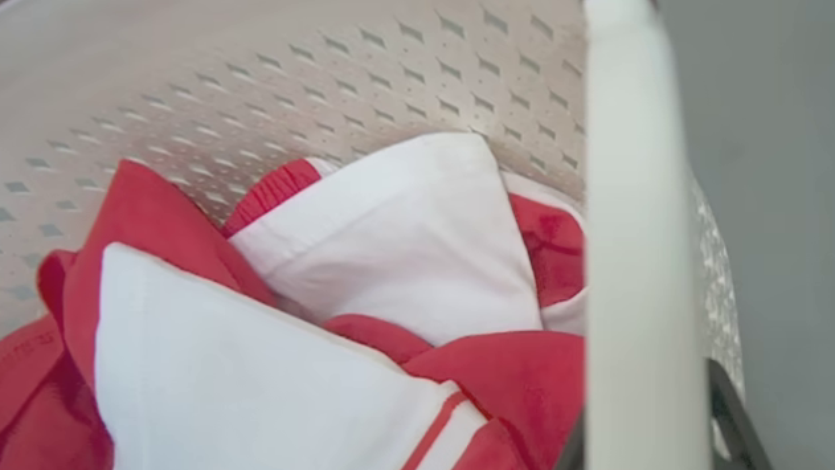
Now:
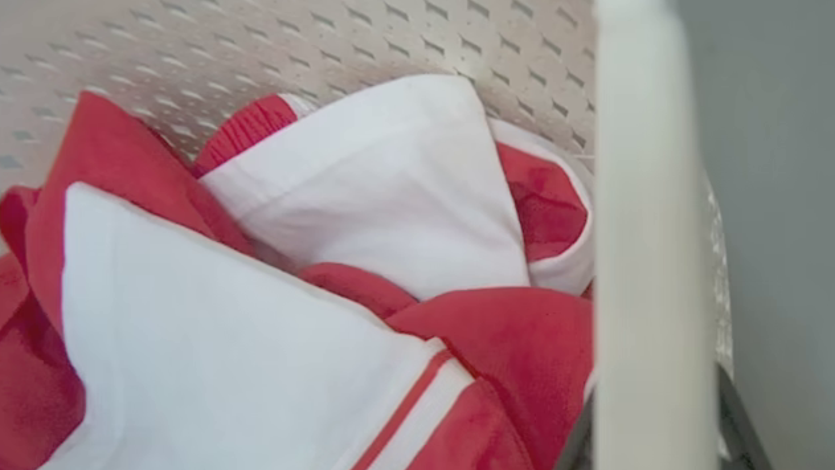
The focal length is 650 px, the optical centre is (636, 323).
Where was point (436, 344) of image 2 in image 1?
[449, 387]
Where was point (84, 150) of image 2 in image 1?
[121, 213]
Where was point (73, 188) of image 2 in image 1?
[109, 248]
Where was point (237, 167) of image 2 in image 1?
[264, 226]
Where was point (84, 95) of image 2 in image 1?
[123, 164]
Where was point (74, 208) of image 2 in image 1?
[110, 266]
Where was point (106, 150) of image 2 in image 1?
[142, 212]
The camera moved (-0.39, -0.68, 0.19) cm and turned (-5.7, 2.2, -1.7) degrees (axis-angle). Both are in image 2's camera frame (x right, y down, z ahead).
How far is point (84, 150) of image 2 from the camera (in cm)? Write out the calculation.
Same point in image 1: (121, 213)
Lens distortion: too large to triangulate
Depth ≈ 16.6 cm
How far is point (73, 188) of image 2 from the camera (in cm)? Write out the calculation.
Same point in image 1: (109, 248)
Lens distortion: too large to triangulate
Depth ≈ 16.5 cm
